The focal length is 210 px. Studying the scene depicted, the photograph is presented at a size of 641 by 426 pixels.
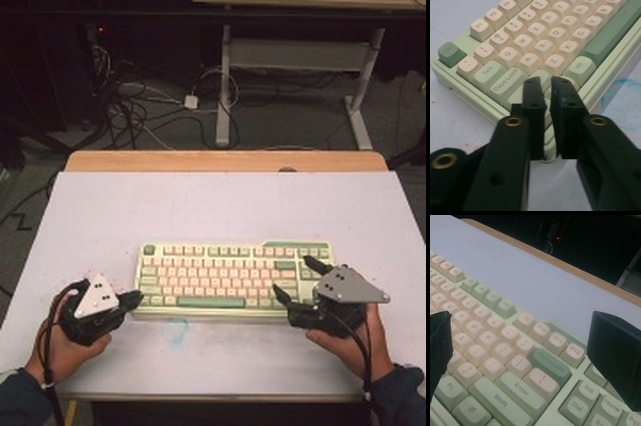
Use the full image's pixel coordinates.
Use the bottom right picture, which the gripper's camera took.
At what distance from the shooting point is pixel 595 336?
98 mm

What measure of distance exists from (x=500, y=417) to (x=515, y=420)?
0.033 ft

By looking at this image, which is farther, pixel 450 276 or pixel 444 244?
pixel 444 244

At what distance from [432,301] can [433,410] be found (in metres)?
0.12

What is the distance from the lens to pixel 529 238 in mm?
1626

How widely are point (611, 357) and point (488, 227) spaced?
59.1cm

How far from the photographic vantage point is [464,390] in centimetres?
14.5

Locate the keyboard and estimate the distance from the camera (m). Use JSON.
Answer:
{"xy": [445, 300], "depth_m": 0.207}

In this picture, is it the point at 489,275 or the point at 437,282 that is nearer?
the point at 437,282

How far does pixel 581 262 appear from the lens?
177.9 centimetres

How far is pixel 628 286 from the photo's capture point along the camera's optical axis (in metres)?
1.59

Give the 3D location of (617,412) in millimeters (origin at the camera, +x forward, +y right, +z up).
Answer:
(163, 60, -68)

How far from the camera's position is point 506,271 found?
0.37 metres

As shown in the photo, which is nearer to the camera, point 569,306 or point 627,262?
point 569,306

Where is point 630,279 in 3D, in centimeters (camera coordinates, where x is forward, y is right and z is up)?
(156.8, 65.6, 29.3)

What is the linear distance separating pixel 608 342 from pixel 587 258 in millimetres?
1767

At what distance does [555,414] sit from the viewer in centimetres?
15.6

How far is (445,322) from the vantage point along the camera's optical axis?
0.08 m
